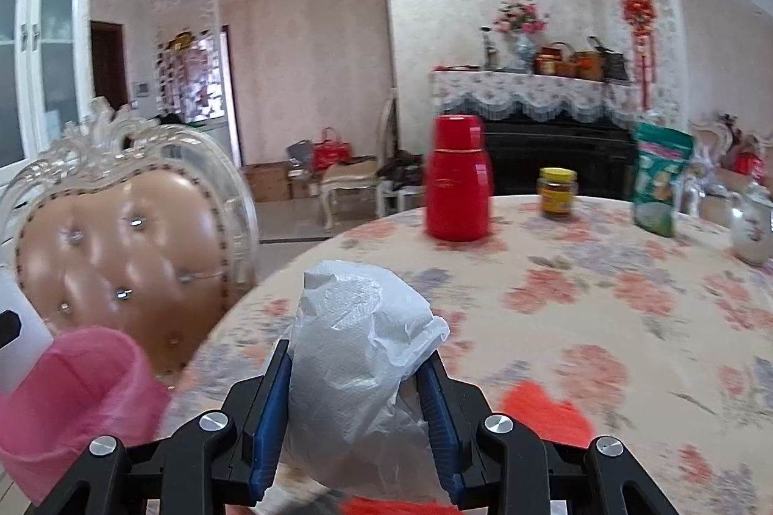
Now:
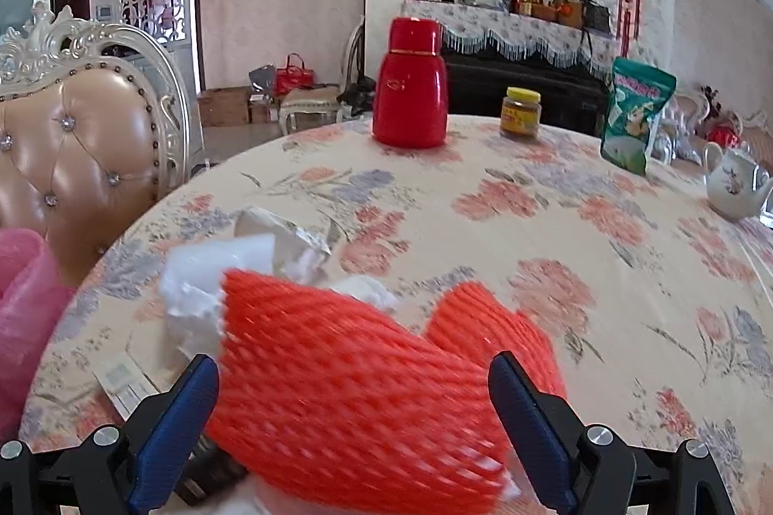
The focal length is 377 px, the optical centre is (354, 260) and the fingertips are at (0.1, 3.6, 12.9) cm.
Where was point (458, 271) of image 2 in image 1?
[513, 365]
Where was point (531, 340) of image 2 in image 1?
[576, 429]
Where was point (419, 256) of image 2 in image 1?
[481, 354]
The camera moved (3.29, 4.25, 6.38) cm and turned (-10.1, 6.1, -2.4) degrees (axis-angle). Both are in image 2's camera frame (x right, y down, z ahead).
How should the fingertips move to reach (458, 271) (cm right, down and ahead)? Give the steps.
Match in image 1: (513, 365)
Lens distortion: too large to triangulate
Depth by eye ≈ 34.2 cm
Right of the camera ≈ 9.6 cm
Down from the camera ≈ 1.1 cm
Offset = (right, down, depth) − fingertips = (9.6, 1.1, 34.2) − (0.1, 3.6, 12.9) = (9.5, -2.5, 21.3) cm
Is that point where the fingertips would close? no
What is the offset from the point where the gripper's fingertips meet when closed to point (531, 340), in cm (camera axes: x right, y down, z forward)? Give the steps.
Match in image 1: (576, 429)
Lens distortion: too large to triangulate
Depth by eye ≈ 19.0 cm
Right of the camera ≈ 9.9 cm
Down from the camera ≈ 4.5 cm
Offset = (right, down, depth) − fingertips = (9.9, 4.5, 19.0) − (0.1, 3.6, 12.9) = (9.8, 0.9, 6.1) cm
Is that point where the fingertips would close? no
